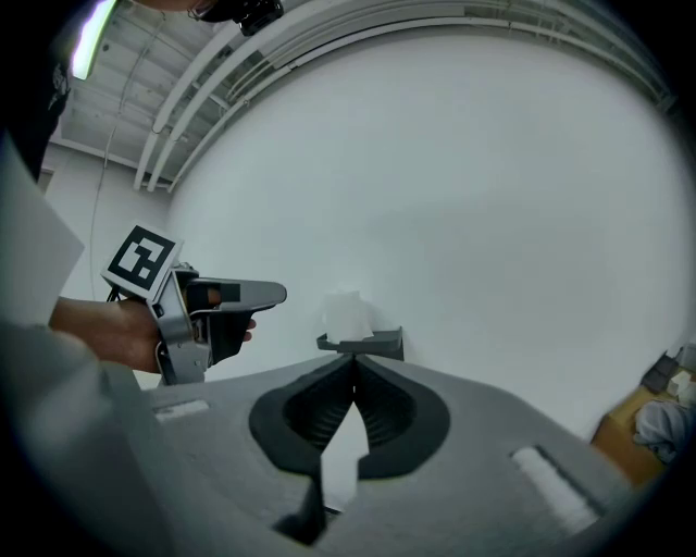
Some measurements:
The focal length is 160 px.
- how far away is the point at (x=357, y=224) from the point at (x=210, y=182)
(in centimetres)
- ~113 centimeters
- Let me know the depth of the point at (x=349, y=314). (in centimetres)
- ~33 centimeters
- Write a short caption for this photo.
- A wide-angle view past a gripper's black fingertips toward a white wall with a dark grey holder.
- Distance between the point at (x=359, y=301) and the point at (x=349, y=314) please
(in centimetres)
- ~4 centimeters
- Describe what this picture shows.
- A fisheye view from a gripper shows a white wall with a dark grey holder and something white in it, a hand holding another gripper-like device on the left, and pipes along the ceiling.
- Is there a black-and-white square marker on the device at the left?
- Yes, a black-and-white square marker is attached to it.
